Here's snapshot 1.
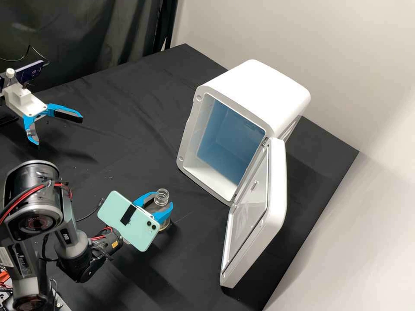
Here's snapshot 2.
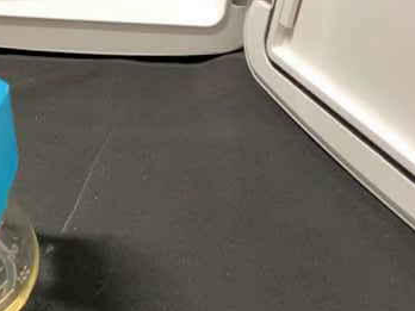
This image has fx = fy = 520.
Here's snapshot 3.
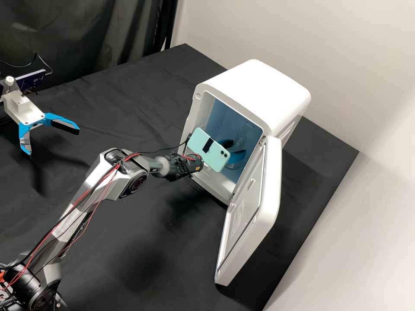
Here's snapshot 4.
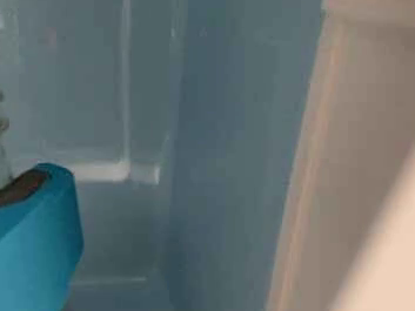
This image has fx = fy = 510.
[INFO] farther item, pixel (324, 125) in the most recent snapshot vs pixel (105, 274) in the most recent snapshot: pixel (105, 274) in the most recent snapshot
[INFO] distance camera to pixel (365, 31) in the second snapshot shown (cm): 28.6
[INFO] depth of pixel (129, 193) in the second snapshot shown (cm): 27.8
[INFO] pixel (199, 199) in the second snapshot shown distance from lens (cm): 28.1
